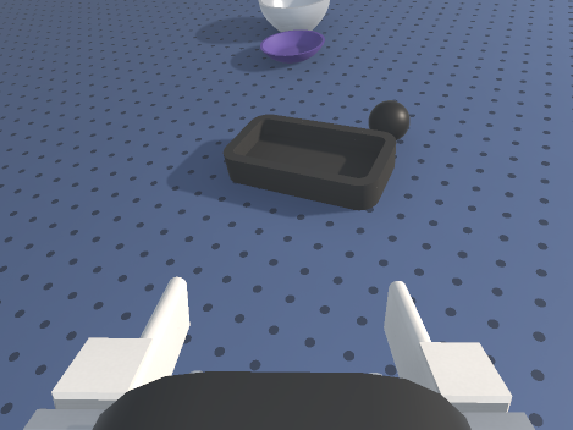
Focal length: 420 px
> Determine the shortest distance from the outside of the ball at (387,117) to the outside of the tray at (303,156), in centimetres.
0.7
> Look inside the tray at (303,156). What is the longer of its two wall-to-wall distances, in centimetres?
11.1
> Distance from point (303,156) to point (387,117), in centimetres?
7.5
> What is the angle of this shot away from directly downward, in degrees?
47
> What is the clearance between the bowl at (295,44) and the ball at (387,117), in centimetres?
15.5
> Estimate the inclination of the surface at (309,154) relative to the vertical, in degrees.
90
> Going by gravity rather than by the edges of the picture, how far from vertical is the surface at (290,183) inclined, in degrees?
0
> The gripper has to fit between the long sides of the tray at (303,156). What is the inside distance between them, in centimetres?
5.4
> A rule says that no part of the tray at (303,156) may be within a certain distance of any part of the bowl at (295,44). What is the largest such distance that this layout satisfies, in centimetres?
13.6
